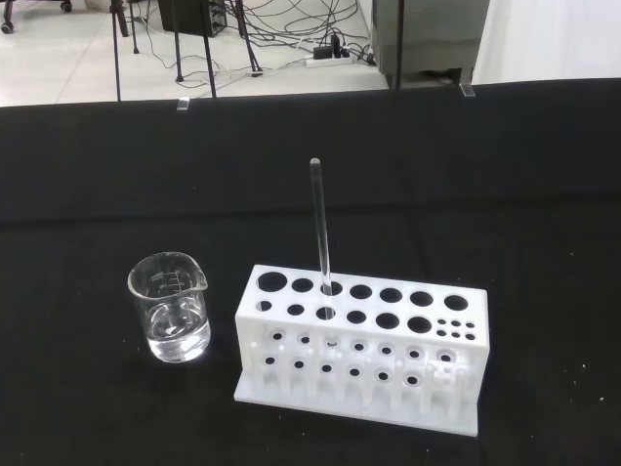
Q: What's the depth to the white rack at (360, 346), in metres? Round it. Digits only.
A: 0.5
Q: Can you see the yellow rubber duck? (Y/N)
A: N
